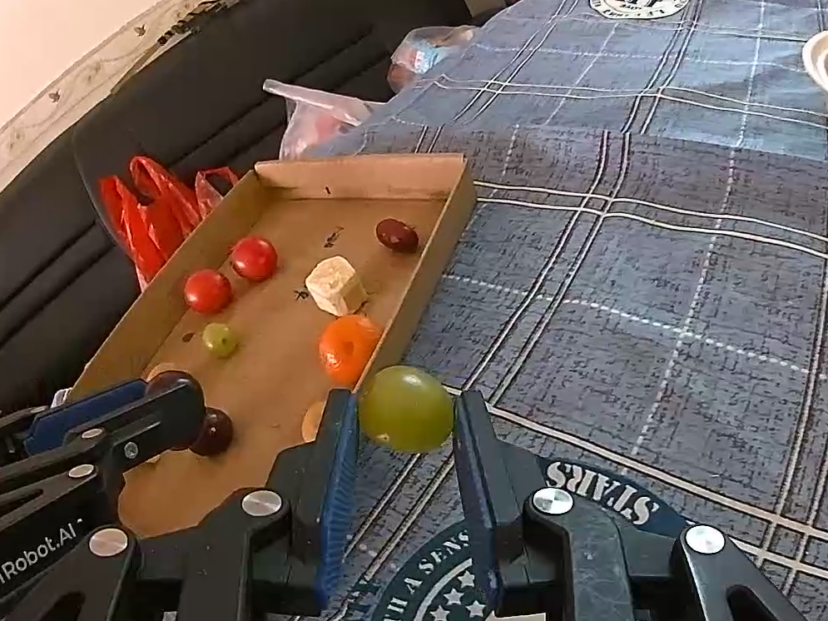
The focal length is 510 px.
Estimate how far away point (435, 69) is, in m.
0.54
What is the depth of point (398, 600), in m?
0.18
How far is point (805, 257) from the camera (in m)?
0.21
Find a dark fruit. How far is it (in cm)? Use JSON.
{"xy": [394, 235], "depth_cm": 33.1}
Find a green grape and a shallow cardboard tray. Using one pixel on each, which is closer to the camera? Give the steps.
Green grape: at (404, 408), depth ≈ 12.0 cm
Shallow cardboard tray: at (315, 209), depth ≈ 41.3 cm
Depths: 12.0 < 41.3
Closer: green grape
